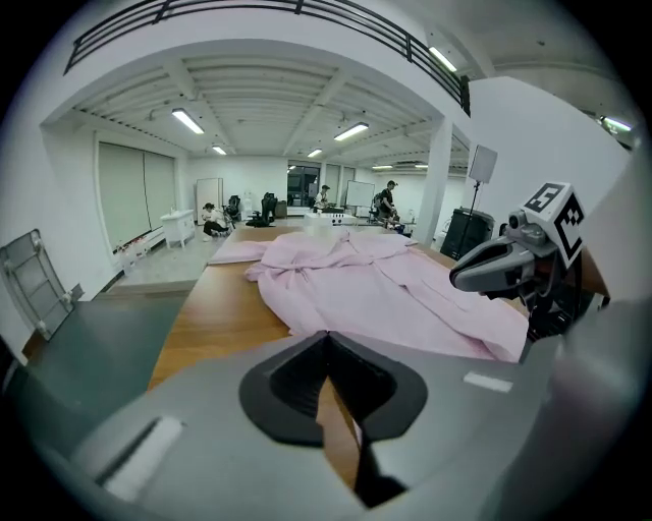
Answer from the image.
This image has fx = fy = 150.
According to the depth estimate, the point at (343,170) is 17.4 ft from the camera.
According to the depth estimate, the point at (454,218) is 5.6 ft from the camera.
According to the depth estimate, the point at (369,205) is 18.6 ft from the camera.
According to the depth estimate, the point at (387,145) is 12.4 ft from the camera.
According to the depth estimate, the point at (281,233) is 2.5 ft from the camera.
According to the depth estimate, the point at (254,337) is 0.7 ft from the camera.
